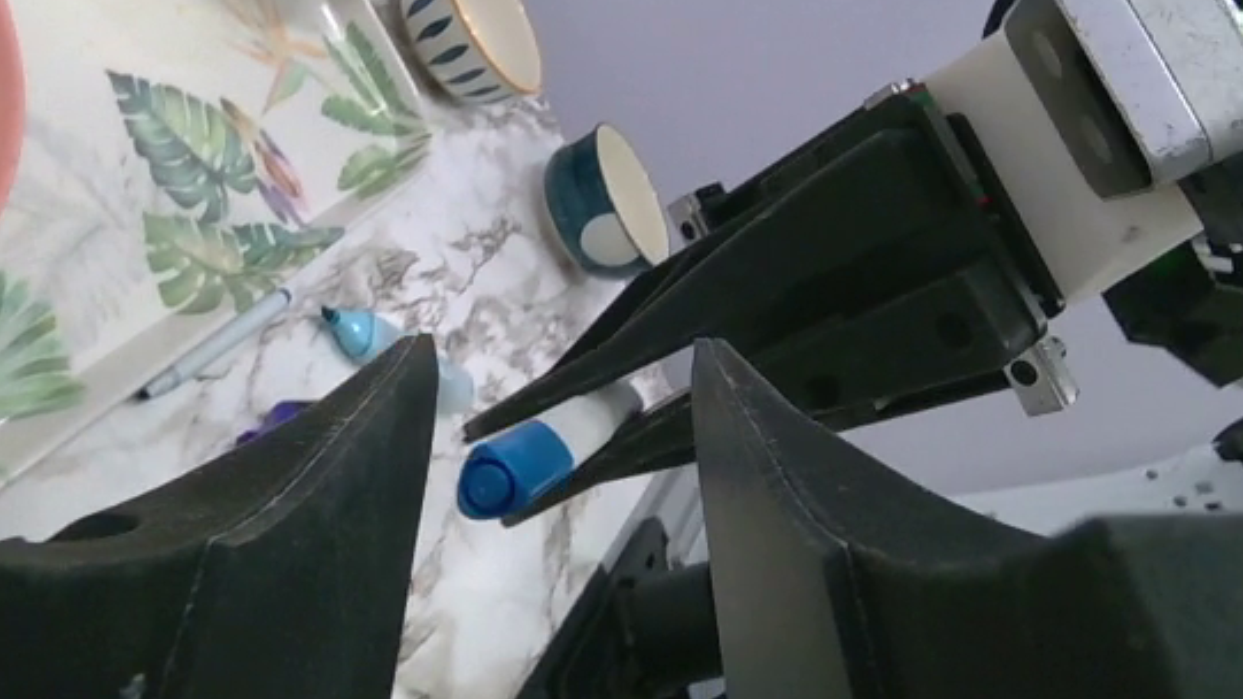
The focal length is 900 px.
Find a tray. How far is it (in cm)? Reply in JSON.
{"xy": [221, 106], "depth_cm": 36.9}
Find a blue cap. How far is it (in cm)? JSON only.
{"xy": [522, 463], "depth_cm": 15.5}
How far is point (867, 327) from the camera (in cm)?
19.3
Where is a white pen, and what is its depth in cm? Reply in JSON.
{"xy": [272, 302], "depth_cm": 35.1}
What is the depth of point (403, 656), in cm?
35.6
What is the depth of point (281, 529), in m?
0.077
